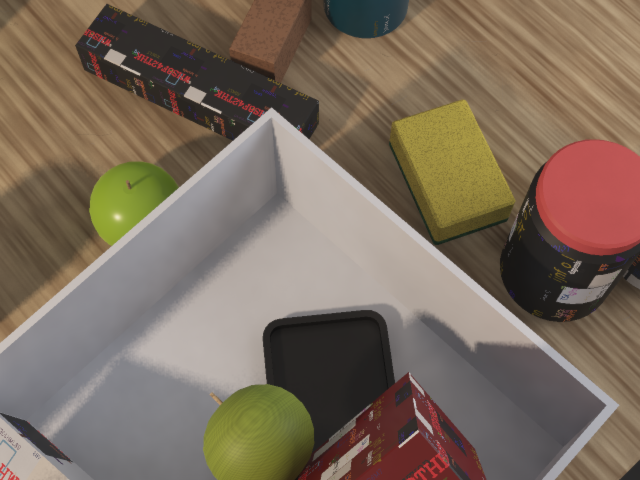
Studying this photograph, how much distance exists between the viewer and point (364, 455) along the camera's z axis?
53.3cm

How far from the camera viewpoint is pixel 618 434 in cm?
73.0

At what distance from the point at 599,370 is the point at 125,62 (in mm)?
438

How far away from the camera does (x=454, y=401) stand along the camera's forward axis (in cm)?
73.6

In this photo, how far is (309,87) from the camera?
33.31 inches

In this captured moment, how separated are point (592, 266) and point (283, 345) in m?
0.23

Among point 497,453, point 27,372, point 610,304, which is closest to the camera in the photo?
point 27,372

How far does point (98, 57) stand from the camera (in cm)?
81.5

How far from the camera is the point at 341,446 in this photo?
1.984ft

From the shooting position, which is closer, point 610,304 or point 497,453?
point 497,453

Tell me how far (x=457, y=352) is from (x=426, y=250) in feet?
0.41

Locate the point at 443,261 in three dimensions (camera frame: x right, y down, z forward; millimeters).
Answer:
(80, 14, 653)

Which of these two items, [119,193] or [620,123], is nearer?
[119,193]

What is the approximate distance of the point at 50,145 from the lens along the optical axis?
82.2cm

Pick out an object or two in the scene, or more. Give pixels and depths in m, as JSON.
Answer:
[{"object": "sponge", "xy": [450, 172], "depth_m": 0.775}]

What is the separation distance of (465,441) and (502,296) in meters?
0.16

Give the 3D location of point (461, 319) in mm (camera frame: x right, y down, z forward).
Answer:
(97, 55, 696)

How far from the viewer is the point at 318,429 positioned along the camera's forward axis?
2.375 ft
